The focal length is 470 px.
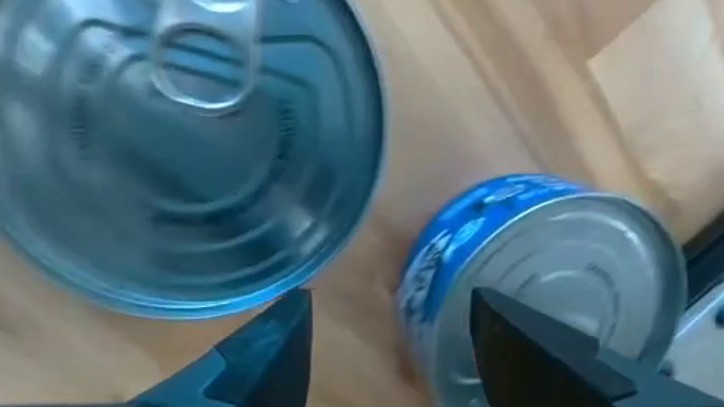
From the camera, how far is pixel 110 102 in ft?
0.391

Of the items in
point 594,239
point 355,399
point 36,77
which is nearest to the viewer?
point 36,77

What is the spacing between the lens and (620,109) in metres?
0.166

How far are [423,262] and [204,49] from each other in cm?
8.6

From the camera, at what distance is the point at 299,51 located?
12.6cm

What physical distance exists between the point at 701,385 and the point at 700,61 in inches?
4.80

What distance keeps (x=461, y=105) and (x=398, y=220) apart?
0.042m

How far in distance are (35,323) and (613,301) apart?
0.570ft

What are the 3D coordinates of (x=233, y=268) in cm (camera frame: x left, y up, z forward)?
(3.6, -1.9, 13.2)

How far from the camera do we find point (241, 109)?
0.127 meters

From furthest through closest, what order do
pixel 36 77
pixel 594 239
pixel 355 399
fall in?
pixel 355 399
pixel 594 239
pixel 36 77

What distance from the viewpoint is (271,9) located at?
0.123 metres

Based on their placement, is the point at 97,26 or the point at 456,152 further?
the point at 456,152

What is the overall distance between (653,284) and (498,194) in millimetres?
57

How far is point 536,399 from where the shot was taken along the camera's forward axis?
0.244 ft

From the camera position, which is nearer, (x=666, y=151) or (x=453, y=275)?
(x=453, y=275)

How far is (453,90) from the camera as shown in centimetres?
14.9

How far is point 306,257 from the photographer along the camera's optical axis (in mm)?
135

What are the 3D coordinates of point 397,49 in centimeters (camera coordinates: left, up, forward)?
(-1.0, 4.5, 14.1)

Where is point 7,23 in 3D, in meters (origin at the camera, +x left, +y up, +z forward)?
(0.083, 0.042, 0.110)

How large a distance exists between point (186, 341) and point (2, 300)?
52 mm

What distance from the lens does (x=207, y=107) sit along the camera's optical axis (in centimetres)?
12.5

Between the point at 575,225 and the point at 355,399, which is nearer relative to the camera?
the point at 575,225
